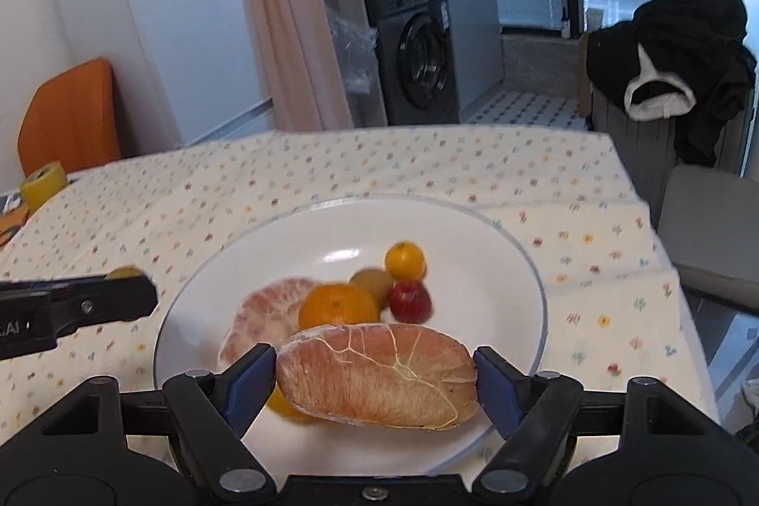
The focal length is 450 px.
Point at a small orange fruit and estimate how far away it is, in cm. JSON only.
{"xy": [333, 303], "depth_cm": 22.1}
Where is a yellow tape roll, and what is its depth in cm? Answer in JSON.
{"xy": [48, 181], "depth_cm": 51.5}
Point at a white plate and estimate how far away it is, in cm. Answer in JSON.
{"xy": [482, 284], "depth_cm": 24.3}
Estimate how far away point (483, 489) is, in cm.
5.5
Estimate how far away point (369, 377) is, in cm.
12.8
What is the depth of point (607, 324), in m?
0.219
